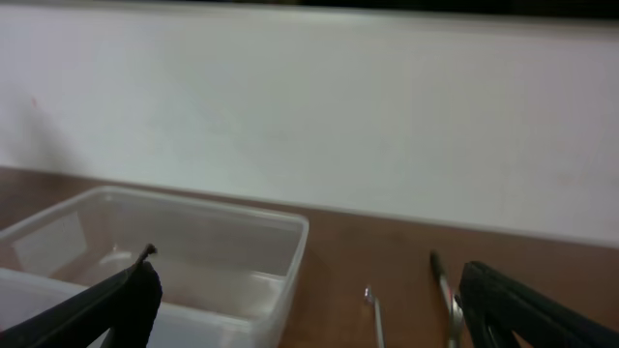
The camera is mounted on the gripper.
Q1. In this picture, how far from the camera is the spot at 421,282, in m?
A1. I'd say 0.454 m.

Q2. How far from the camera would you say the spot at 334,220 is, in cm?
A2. Around 61.2 cm.

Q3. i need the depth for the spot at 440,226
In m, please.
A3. About 0.615 m.

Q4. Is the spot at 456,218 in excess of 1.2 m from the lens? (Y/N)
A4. N

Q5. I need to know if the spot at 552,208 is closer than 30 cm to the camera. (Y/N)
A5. N

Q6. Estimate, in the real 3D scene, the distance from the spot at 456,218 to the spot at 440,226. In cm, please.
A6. I'd say 4.0 cm.

